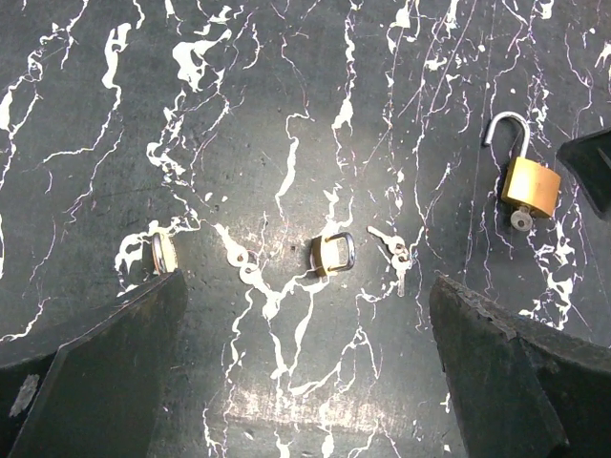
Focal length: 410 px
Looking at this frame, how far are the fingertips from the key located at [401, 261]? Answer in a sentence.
Right now, the key located at [401, 261] is 0.197 m from the gripper tips.

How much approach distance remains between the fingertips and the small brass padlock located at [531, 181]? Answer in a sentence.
The forward distance from the fingertips along the gripper's pointing direction to the small brass padlock located at [531, 181] is 0.176 m.

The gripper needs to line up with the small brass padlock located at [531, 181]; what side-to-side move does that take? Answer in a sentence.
To be in line with the small brass padlock located at [531, 181], the fingertips should slide 0.190 m to the right.

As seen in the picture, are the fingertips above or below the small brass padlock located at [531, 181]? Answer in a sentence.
The fingertips appear below the small brass padlock located at [531, 181] in the picture.

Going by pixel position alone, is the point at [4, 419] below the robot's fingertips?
Yes.

